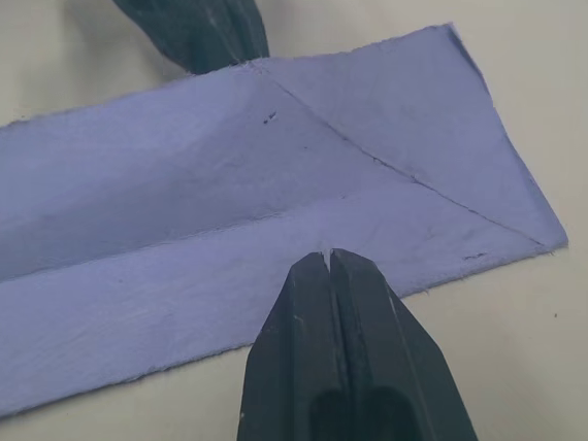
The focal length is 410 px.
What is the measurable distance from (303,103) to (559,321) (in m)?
0.089

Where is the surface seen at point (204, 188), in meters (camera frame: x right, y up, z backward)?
(-0.024, 0.009, -0.107)

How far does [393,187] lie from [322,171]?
2.0cm

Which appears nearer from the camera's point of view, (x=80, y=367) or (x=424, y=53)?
(x=80, y=367)

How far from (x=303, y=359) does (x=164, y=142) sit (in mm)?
73

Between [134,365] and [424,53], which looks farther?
[424,53]

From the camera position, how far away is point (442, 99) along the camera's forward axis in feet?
0.394

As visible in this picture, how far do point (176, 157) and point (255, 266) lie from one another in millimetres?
36

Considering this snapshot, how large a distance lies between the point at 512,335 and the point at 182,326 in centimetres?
8.2

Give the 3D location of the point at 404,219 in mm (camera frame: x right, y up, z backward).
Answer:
(29, 0, -107)

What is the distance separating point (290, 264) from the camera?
10.1 cm

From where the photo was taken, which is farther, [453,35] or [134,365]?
[453,35]

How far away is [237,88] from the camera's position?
0.114 meters

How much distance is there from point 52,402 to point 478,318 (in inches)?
4.22

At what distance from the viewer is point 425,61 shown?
12.4 centimetres

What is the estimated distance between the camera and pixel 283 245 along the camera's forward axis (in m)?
0.104

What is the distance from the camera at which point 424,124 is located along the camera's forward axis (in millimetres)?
118

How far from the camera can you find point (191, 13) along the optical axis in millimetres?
116

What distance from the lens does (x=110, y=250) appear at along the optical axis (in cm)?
10.4

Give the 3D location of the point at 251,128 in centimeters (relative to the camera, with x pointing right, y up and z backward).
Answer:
(-1.2, 2.5, -11.0)

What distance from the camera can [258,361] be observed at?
0.065m
